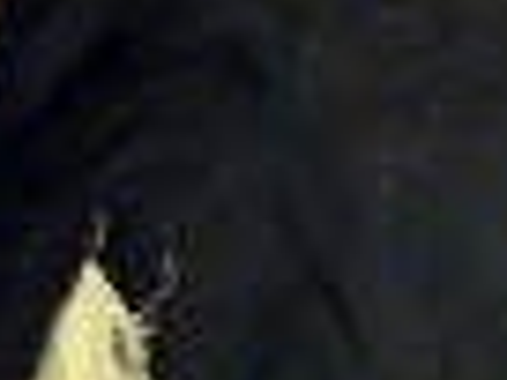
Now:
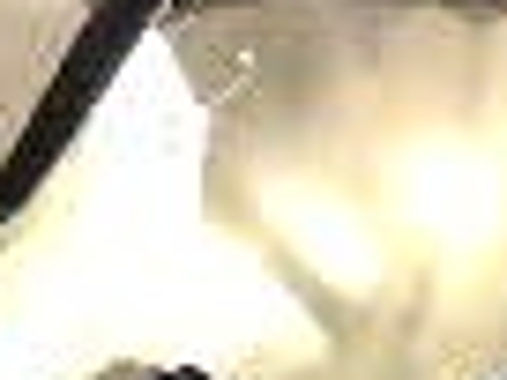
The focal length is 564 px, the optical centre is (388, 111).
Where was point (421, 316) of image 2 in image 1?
out of view
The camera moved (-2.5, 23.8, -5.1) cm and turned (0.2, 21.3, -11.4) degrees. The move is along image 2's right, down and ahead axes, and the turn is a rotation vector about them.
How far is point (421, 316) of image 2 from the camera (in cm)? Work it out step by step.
In image 1: out of view, so can't triangulate
Depth ≈ 32.8 cm
